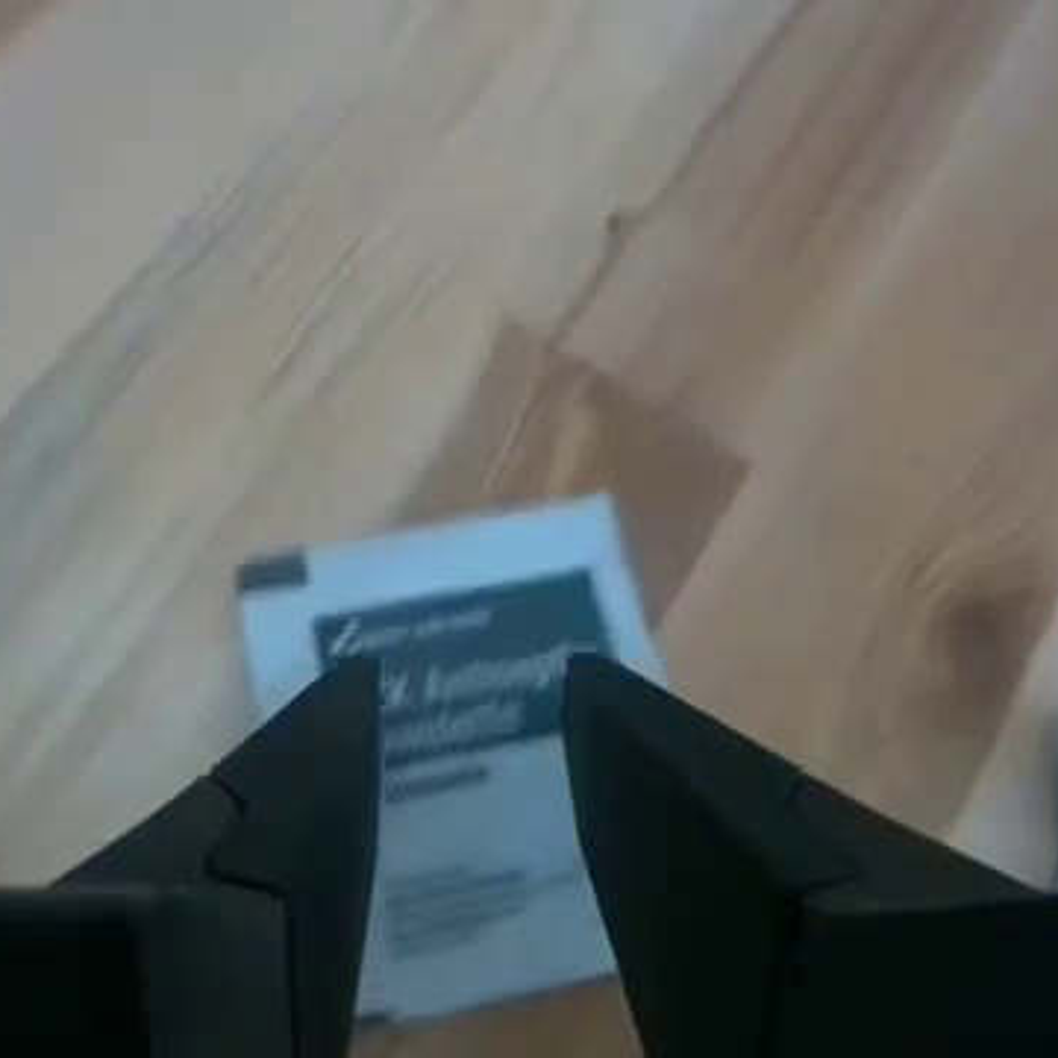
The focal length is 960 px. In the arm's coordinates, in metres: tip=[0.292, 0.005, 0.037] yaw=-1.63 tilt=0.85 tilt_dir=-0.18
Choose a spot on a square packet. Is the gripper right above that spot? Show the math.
Square packet: pixel (456, 733)
Going straight down, the gripper lands at: (462, 728)
Error right in the image: about 0.000 m
Error up in the image: about -0.001 m
Image right, in the arm's axes = (cos(yaw), sin(yaw)) = (cos(-1.63), sin(-1.63)) = (-0.059, -0.998)
Image up, in the arm's axes = (-sin(yaw), cos(yaw)) = (0.998, -0.059)
Move = error right * image right + error up * image up = 0.000 * (-0.059, -0.998) + (-0.001) * (0.998, -0.059) = (-0.001, 0.000) m
Target = tip + move = (0.292, 0.005) + (-0.001, 0.000) = (0.291, 0.005) m
Distance to move = sqrt((-0.001)^2 + 0.000^2) = 0.001 m
Lined up (within 0.02 m)? 0.001 < 0.02, so yes
